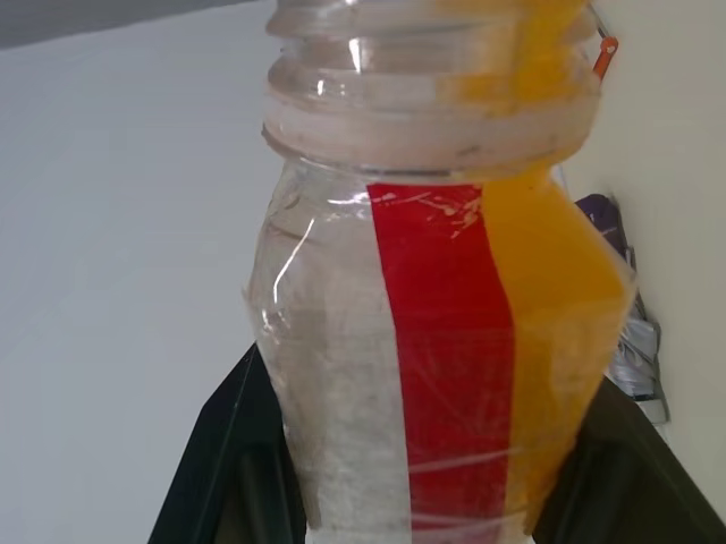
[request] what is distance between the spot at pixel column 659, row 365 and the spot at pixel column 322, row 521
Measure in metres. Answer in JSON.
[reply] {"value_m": 0.450}
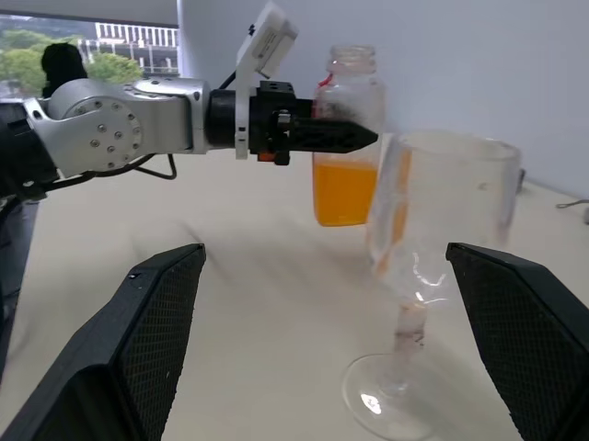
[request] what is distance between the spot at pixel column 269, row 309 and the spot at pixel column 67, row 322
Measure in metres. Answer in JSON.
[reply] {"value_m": 0.165}
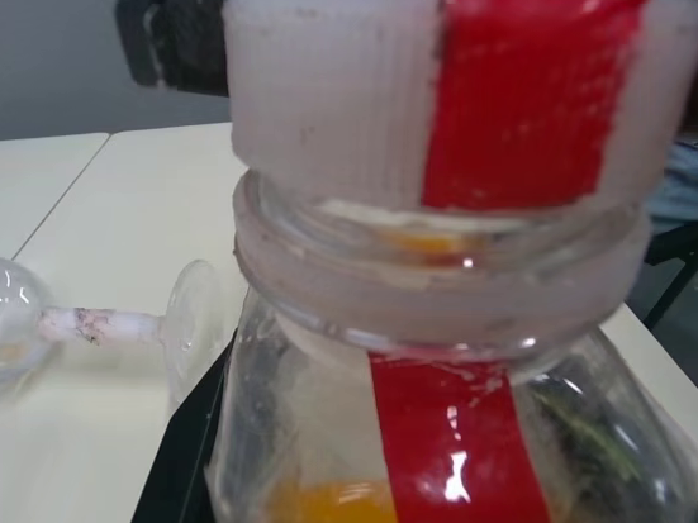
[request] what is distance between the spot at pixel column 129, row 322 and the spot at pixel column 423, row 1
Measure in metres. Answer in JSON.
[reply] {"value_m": 0.189}
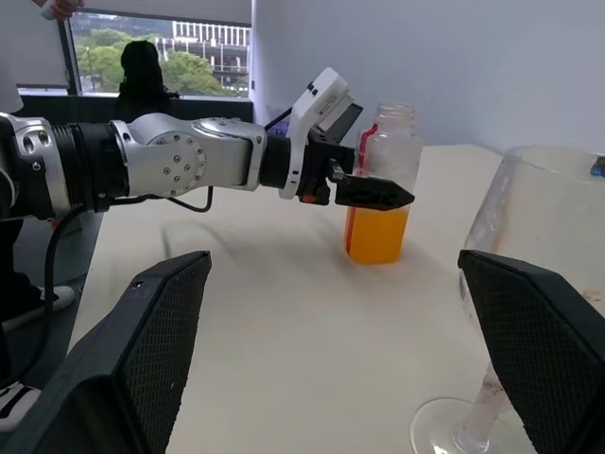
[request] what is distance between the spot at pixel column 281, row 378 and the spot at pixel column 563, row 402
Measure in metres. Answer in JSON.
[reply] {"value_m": 0.213}
